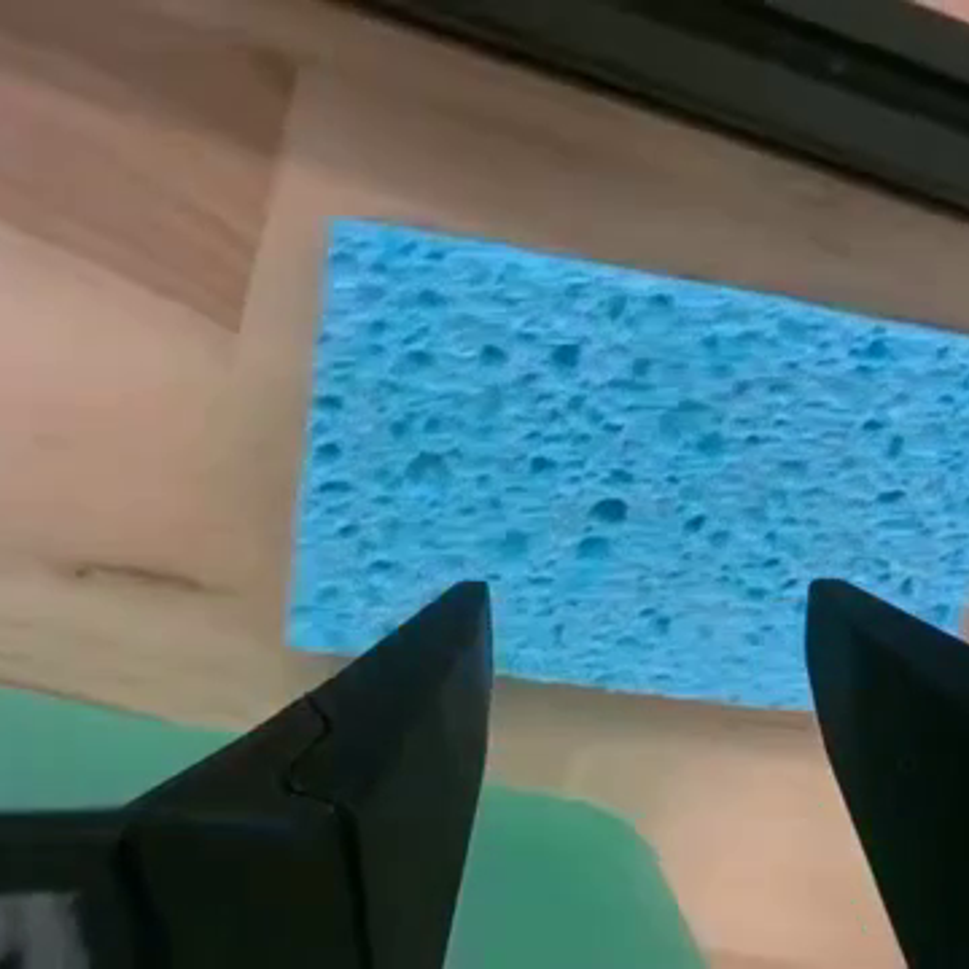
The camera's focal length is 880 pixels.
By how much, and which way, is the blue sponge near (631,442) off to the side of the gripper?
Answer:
0.2 inches to the left
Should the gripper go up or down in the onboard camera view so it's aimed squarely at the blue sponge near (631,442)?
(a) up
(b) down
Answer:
(a)
